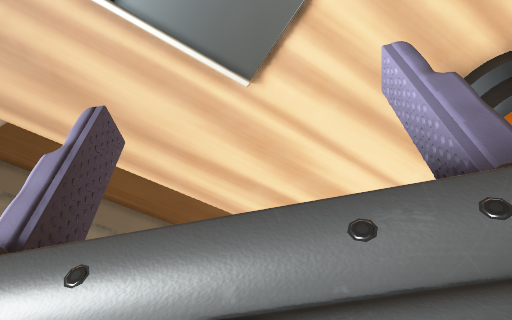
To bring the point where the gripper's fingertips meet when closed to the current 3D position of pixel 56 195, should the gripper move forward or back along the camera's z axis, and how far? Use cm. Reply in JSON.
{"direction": "back", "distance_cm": 4.0}

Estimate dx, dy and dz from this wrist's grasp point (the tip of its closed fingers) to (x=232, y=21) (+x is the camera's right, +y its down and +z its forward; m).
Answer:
(-0.015, -0.095, 0.169)

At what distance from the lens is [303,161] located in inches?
17.19

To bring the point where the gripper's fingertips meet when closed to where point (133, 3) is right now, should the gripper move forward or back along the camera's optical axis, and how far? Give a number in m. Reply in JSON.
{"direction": "forward", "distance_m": 0.158}

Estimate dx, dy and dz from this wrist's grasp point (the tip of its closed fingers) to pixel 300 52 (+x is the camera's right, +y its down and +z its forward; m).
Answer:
(0.048, -0.077, 0.201)

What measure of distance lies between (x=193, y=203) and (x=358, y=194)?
1.551m

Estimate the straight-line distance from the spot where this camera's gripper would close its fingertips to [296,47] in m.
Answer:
0.218

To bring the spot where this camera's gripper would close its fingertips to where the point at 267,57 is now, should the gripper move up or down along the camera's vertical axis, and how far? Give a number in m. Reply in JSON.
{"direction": "up", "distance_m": 0.073}

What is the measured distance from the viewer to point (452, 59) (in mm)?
360

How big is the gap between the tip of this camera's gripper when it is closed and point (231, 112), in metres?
0.243

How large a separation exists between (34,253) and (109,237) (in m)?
0.016

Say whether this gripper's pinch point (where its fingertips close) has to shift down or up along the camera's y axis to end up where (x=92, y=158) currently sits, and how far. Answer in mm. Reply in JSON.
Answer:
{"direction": "down", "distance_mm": 25}

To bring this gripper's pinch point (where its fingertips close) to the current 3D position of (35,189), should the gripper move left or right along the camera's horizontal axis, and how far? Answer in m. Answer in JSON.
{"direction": "left", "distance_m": 0.062}

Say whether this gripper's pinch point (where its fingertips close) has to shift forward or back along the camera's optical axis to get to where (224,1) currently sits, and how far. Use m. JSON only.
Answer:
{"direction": "forward", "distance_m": 0.159}

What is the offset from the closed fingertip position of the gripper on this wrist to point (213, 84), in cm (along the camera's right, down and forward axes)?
(-3.8, -5.0, 21.9)

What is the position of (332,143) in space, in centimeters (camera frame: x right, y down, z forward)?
(8.8, -1.9, 42.1)

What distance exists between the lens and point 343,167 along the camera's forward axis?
44.5 centimetres

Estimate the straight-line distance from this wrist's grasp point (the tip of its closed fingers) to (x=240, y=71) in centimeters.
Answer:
20.8

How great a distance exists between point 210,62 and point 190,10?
0.154 feet

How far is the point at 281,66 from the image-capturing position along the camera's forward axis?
0.360 metres
